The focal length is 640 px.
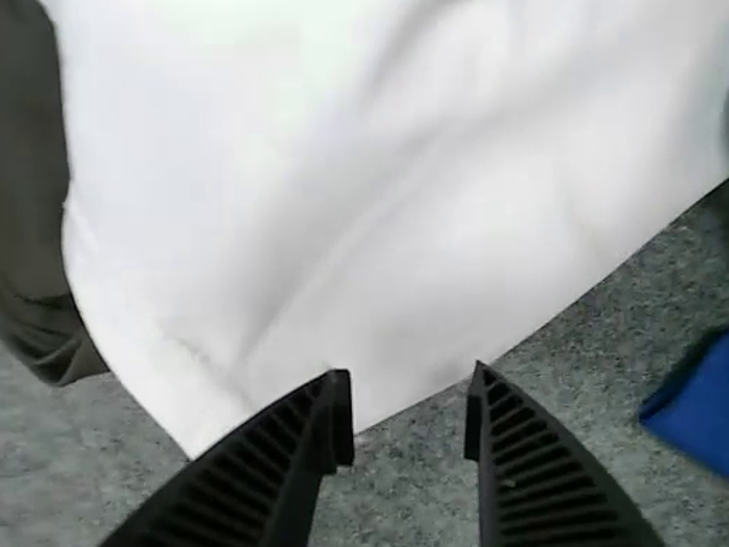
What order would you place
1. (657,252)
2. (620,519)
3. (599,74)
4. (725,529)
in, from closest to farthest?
(620,519)
(599,74)
(657,252)
(725,529)

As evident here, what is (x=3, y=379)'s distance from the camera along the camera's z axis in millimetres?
169

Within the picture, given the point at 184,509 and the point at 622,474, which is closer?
the point at 184,509

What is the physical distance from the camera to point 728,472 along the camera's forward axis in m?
0.180

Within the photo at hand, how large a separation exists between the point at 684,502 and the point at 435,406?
84mm

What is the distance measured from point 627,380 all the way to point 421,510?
70 mm

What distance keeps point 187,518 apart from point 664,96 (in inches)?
4.65

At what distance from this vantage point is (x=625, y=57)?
12.5 centimetres

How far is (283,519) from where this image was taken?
0.310ft

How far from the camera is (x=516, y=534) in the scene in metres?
0.085

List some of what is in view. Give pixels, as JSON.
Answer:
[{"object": "white shirt", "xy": [406, 136]}]

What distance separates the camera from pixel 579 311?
16.2cm

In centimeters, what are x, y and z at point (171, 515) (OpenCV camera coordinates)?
(-2.7, 3.4, 9.0)

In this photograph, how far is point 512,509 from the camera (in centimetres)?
8.9

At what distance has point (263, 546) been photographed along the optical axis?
0.279 feet

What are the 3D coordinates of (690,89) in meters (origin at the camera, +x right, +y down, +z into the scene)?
(0.067, -0.038, 0.132)

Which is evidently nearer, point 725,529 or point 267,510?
point 267,510
